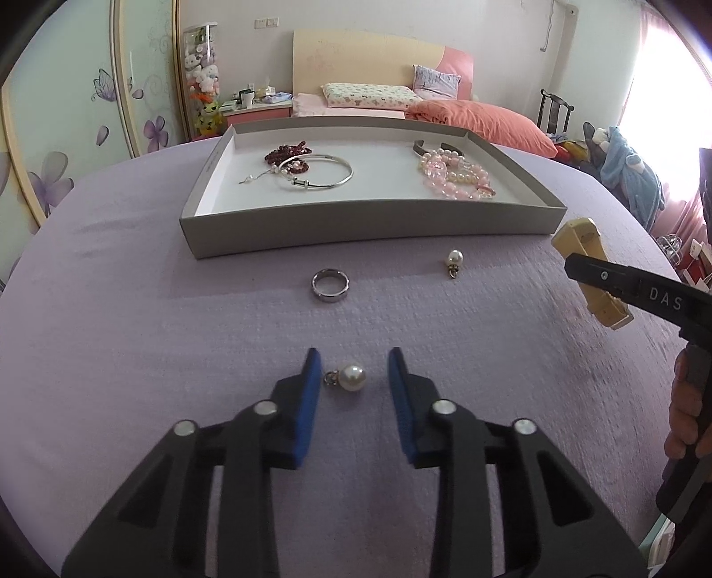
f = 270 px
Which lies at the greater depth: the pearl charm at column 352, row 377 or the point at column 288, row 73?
the point at column 288, row 73

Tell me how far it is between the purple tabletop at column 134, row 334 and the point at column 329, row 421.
0.127 meters

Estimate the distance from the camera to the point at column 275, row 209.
0.149 meters

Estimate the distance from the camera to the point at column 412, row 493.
0.091 meters

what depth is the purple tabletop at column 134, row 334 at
0.124 meters

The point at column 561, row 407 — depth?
0.116 meters

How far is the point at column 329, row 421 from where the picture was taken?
0.111 meters

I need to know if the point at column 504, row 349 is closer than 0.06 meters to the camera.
no

